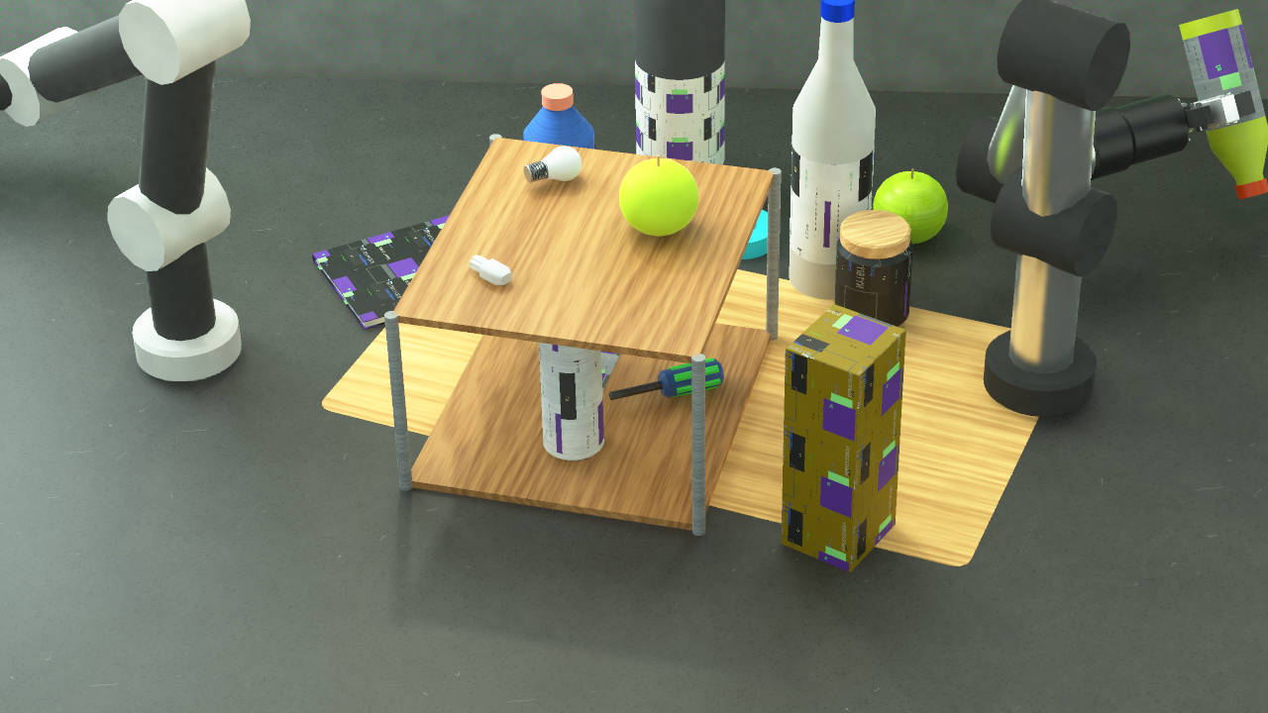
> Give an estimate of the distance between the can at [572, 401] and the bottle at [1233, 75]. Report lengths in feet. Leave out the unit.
2.4
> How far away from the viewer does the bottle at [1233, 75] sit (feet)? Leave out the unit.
8.0
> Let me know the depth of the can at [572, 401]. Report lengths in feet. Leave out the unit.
7.1
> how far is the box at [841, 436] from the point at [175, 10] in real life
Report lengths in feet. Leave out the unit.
2.1
